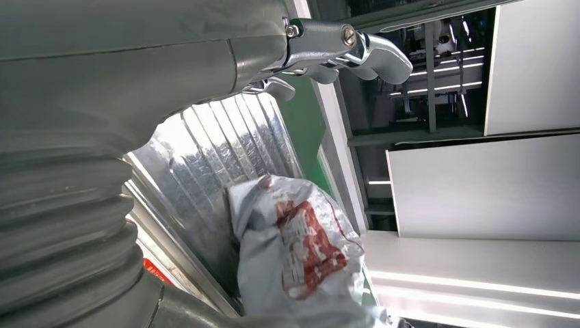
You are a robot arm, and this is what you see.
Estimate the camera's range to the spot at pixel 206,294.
29.9 cm
